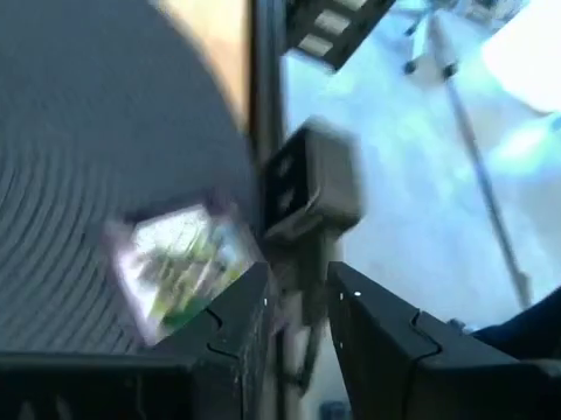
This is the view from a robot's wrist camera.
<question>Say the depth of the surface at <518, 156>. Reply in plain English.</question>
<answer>The camera is 2.45 meters from the surface at <518, 156>.</answer>
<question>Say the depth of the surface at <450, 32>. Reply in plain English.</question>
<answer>The camera is 2.89 meters from the surface at <450, 32>.</answer>
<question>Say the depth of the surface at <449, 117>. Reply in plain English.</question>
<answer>The camera is 2.25 meters from the surface at <449, 117>.</answer>
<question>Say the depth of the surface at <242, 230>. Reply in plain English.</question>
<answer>The camera is 0.19 meters from the surface at <242, 230>.</answer>
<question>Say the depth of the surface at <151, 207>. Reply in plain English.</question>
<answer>The camera is 0.17 meters from the surface at <151, 207>.</answer>
